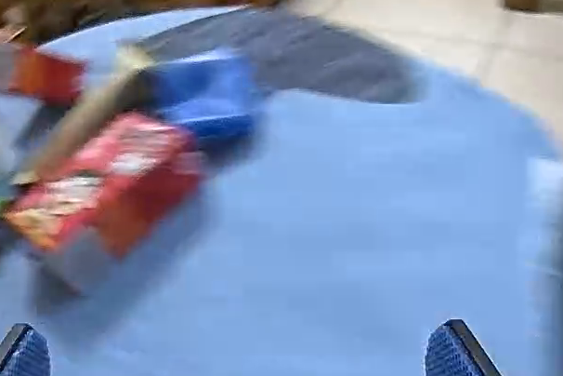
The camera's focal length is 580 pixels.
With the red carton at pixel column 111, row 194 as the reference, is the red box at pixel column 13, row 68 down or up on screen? Up.
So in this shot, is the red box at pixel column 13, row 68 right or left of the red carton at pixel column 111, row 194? Left.
